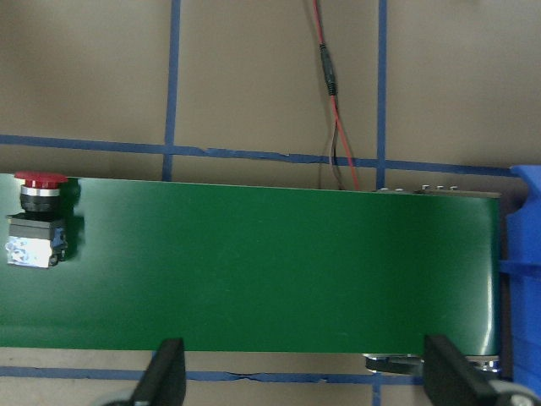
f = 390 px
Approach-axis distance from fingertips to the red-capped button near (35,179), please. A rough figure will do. approximately 7 inches
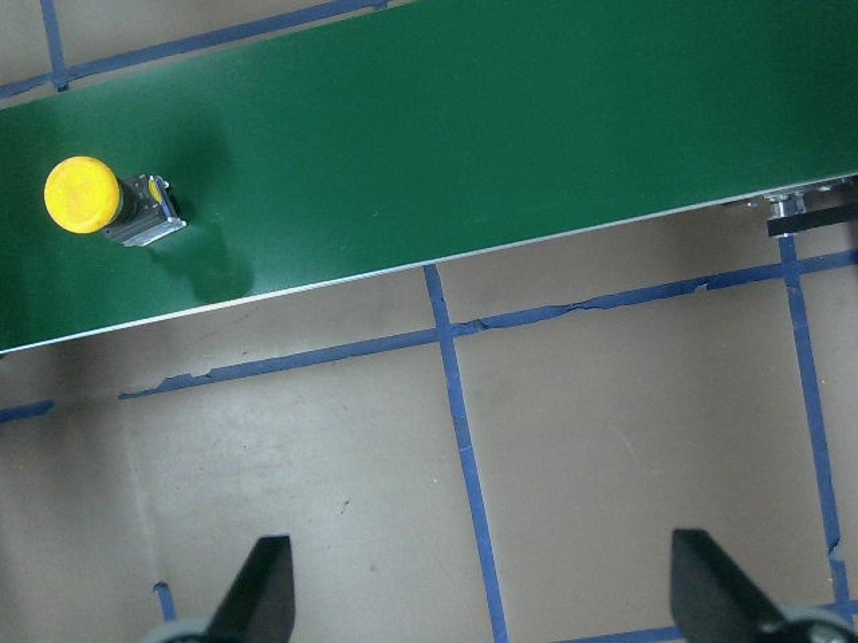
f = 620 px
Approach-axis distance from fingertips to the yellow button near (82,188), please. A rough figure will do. approximately 7 inches
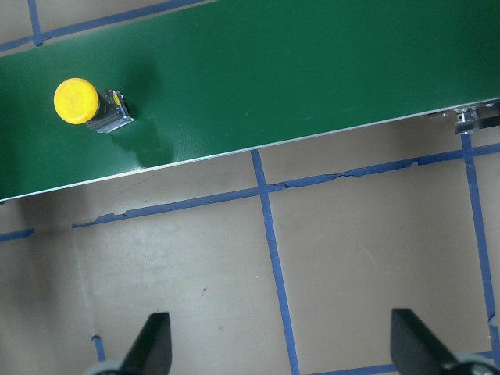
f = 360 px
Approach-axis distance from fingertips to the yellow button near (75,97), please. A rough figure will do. approximately 6 inches
